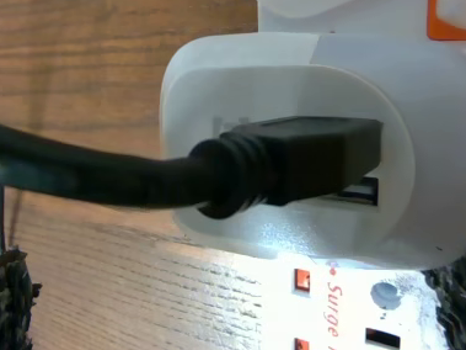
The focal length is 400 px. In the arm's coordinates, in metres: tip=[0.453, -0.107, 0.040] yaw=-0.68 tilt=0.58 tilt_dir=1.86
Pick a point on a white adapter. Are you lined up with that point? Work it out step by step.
White adapter: pixel (250, 78)
Going straight down, the gripper lands at: (287, 211)
Error right in the image ≈ 0.012 m (measured in the arm's xy plane; from this camera angle, the point appears left of the landing spot)
Error up in the image ≈ 0.046 m
Image right, in the arm's axes = (cos(yaw), sin(yaw)) = (cos(-0.68), sin(-0.68)) = (0.778, -0.629)
Image up, in the arm's axes = (-sin(yaw), cos(yaw)) = (0.629, 0.778)
Move = error right · image right + error up · image up = 0.012 · (0.778, -0.629) + 0.046 · (0.629, 0.778) = (0.038, 0.028) m
Goal = tip + move = (0.453, -0.107) + (0.038, 0.028) = (0.491, -0.079) m
Distance to move = √(0.038² + 0.028²) = 0.047 m
Lined up (within 0.02 m)? 0.047 ≥ 0.02, so no
